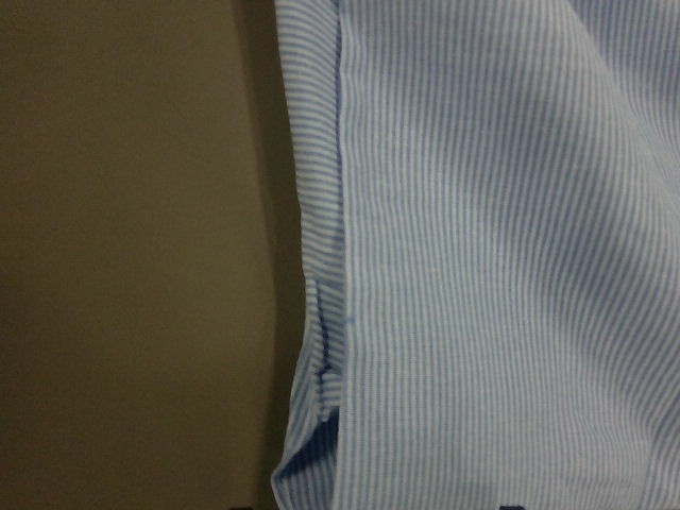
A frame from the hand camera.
Would pixel 52,396 be more than 0.1 metres from the camera in this shot? Return a boolean.
=> true
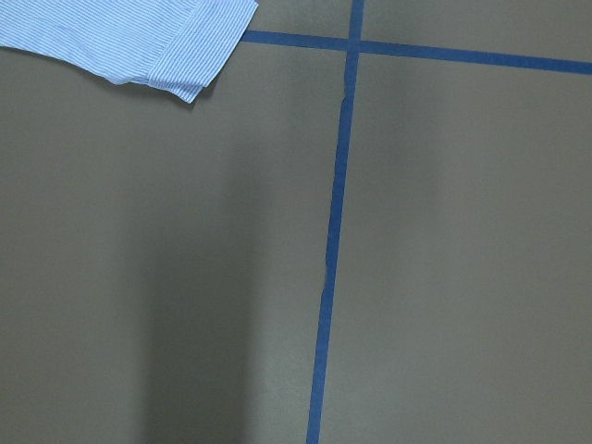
Would pixel 300,109 be more than 0.6 metres from the camera in this shot? Return a boolean.
=> false
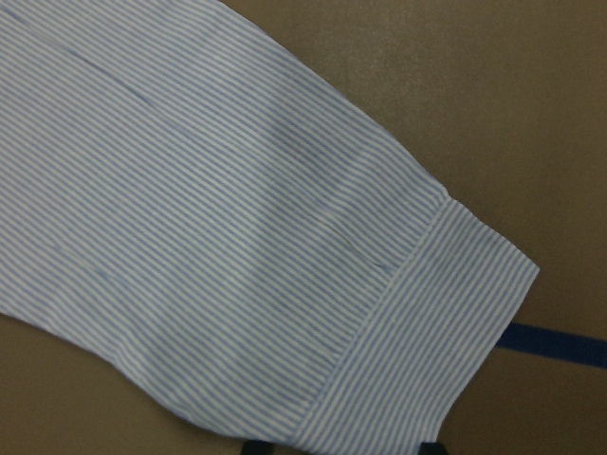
Would pixel 1,216 be more than 0.4 metres from the camera in this shot? Return a boolean.
=> false
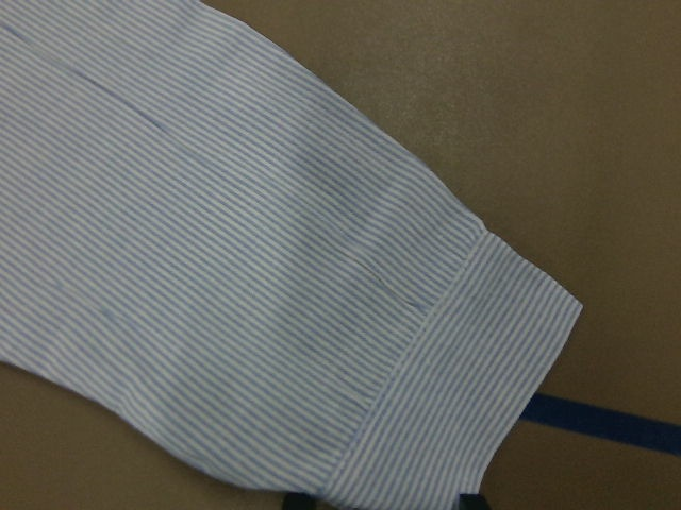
Would pixel 317,48 be more than 0.4 metres from the camera in this shot? Return a boolean.
=> false
